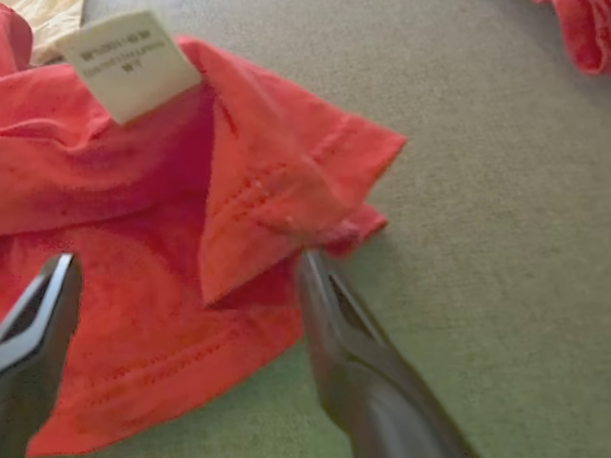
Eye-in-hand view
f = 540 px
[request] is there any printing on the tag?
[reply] yes, the tag has some dark printing on it, though it's too blurry to read.
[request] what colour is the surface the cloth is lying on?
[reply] greyish green
[request] distance camera the white care label located at 129,63
Roughly is fine.
[reply] Somewhere near 13 centimeters.
[request] I wonder if the spot at pixel 132,363 is further away from the camera than the spot at pixel 241,164.
[reply] Yes
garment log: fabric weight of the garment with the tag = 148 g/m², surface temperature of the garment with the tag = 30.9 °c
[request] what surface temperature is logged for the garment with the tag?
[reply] the logged surface temperature is 30.9 °c.
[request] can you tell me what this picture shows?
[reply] a gripper's two dark fingers are over a crumpled red garment with a pale tag, lying on a plain greenish-grey surface.
